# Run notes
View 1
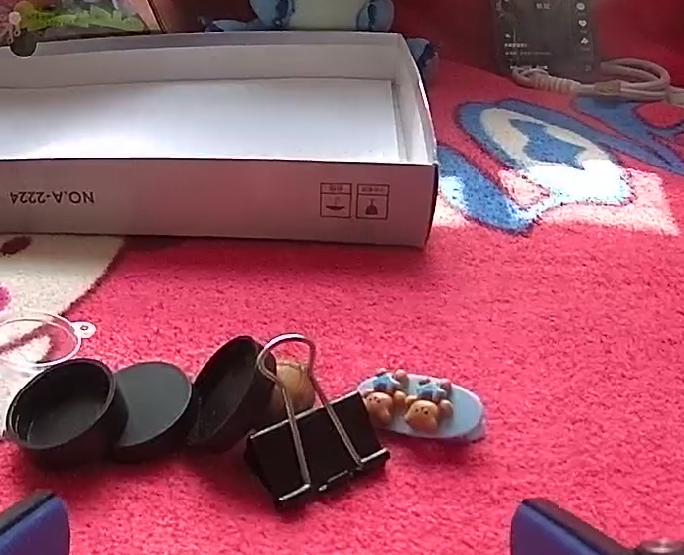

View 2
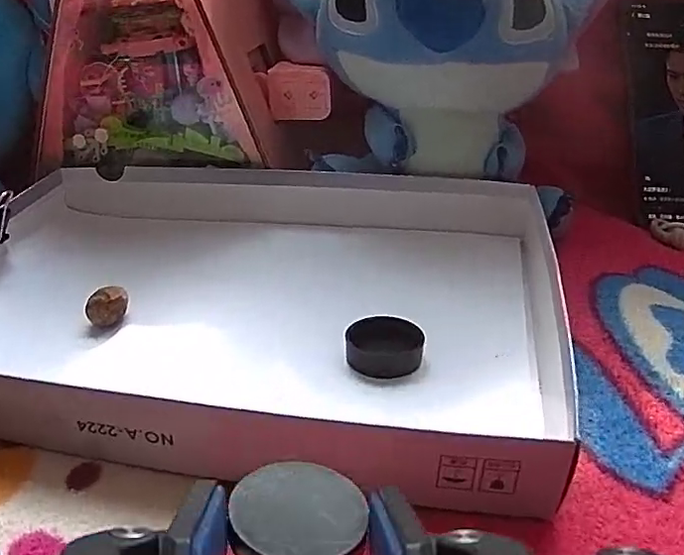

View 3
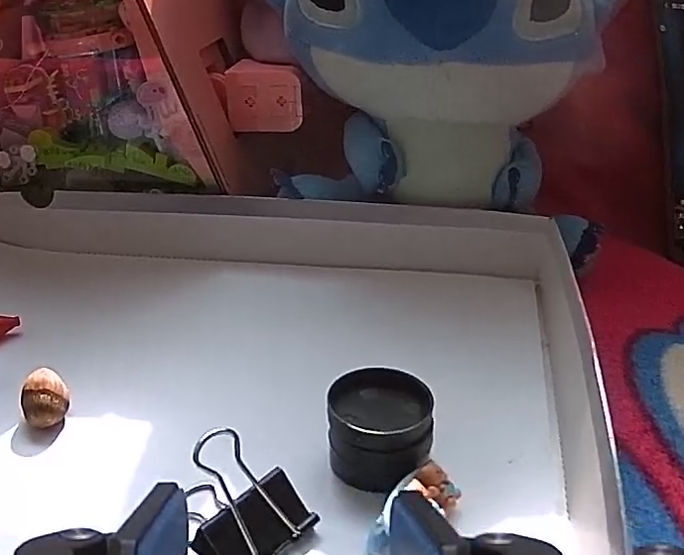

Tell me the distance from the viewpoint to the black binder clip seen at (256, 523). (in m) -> It's about 0.200 m away.
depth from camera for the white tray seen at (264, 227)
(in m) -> It's about 0.351 m away.
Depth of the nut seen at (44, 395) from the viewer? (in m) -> About 0.242 m from the camera.
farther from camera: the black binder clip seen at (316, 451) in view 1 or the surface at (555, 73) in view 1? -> That's the surface at (555, 73) in view 1.
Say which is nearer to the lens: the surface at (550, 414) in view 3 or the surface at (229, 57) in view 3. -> The surface at (550, 414) in view 3 is nearer the lens.
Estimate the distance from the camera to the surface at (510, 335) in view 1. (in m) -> Maybe 0.244 m.
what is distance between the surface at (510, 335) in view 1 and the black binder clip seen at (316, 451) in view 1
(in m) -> I'd say 0.089 m.
